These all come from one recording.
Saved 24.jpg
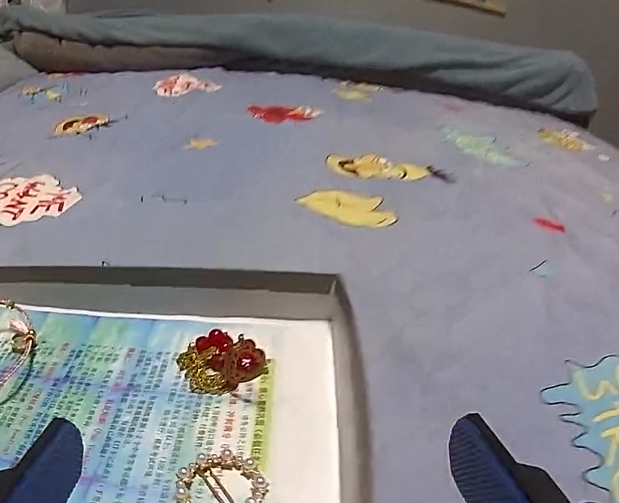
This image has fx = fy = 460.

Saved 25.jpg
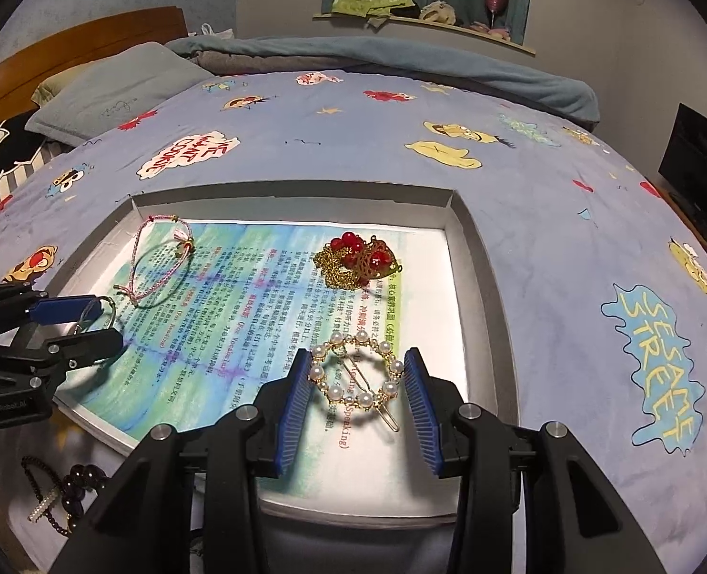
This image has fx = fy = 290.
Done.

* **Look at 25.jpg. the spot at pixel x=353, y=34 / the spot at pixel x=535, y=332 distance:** 2224 mm
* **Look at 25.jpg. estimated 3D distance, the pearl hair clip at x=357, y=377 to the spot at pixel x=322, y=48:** 1159 mm
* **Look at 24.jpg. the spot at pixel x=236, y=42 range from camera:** 1088 mm
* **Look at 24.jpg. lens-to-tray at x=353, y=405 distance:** 199 mm
